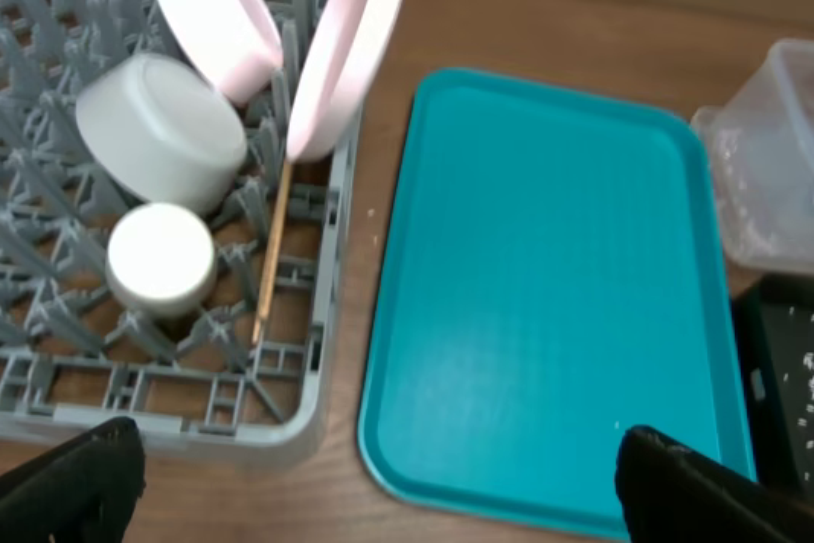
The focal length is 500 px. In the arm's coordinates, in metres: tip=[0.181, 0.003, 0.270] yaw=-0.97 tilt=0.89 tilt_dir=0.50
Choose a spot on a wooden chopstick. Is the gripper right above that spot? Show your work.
Wooden chopstick: pixel (275, 244)
Going straight down, the gripper lands at: (330, 481)
Error right in the image ≈ -0.052 m
Error up in the image ≈ 0.163 m
Image right, in the arm's axes = (cos(yaw), sin(yaw)) = (cos(-0.97), sin(-0.97)) = (0.565, -0.825)
Image up, in the arm's axes = (-sin(yaw), cos(yaw)) = (0.825, 0.565)
Move = error right * image right + error up * image up = -0.052 * (0.565, -0.825) + 0.163 * (0.825, 0.565) = (0.105, 0.135) m
Goal = tip + move = (0.181, 0.003) + (0.105, 0.135) = (0.286, 0.138) m
Distance to move = sqrt(0.105^2 + 0.135^2) = 0.171 m
Lined up (within 0.02 m)? 0.171 >= 0.02, so no
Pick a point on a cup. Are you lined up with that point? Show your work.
Cup: pixel (162, 131)
Going straight down, the gripper lands at: (330, 481)
Error right in the image ≈ -0.120 m
Error up in the image ≈ 0.195 m
Image right, in the arm's axes = (cos(yaw), sin(yaw)) = (cos(-0.97), sin(-0.97)) = (0.565, -0.825)
Image up, in the arm's axes = (-sin(yaw), cos(yaw)) = (0.825, 0.565)
Move = error right * image right + error up * image up = -0.120 * (0.565, -0.825) + 0.195 * (0.825, 0.565) = (0.093, 0.209) m
Goal = tip + move = (0.181, 0.003) + (0.093, 0.209) = (0.274, 0.212) m
Distance to move = sqrt(0.093^2 + 0.209^2) = 0.229 m
Lined up (within 0.02 m)? 0.229 >= 0.02, so no
